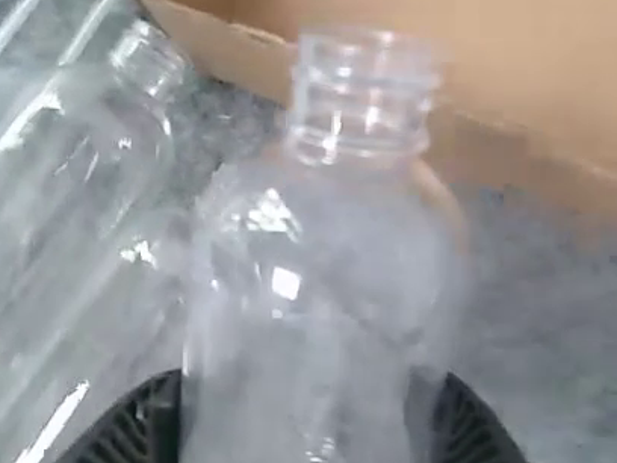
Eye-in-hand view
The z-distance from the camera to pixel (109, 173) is 20.8 centimetres.
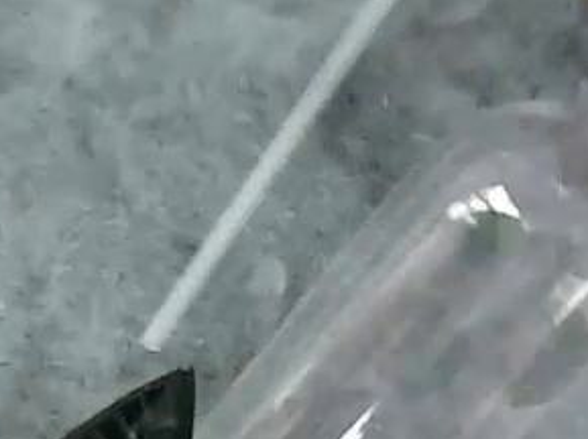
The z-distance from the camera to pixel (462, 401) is 17.4 centimetres.
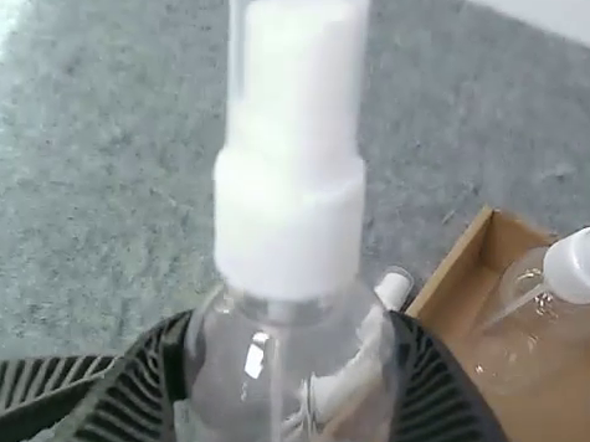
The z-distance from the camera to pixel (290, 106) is 8.7 centimetres.
